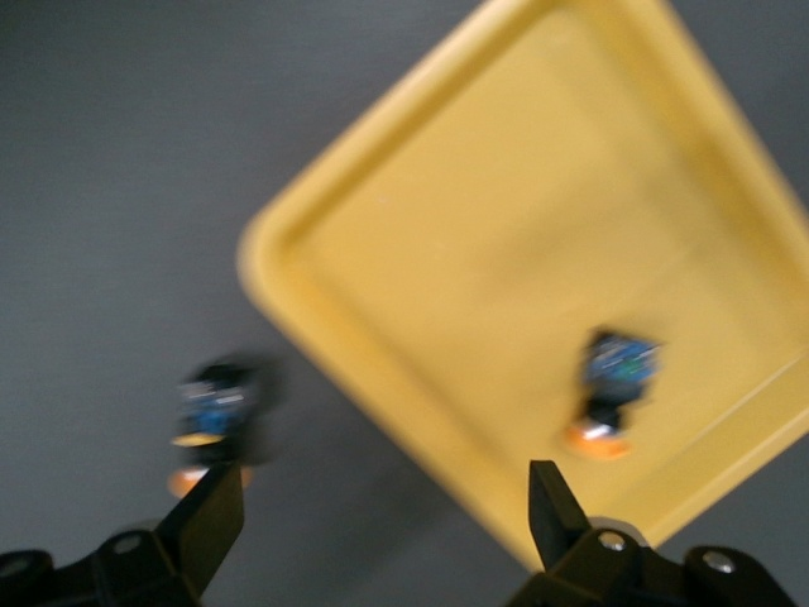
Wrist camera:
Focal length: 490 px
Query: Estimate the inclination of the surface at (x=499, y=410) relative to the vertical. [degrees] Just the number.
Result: 90
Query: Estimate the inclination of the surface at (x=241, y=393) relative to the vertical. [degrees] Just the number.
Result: 18
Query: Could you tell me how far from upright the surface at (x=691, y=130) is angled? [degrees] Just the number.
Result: 16
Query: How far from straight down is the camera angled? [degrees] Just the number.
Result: 14
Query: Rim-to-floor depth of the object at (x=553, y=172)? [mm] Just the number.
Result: 28
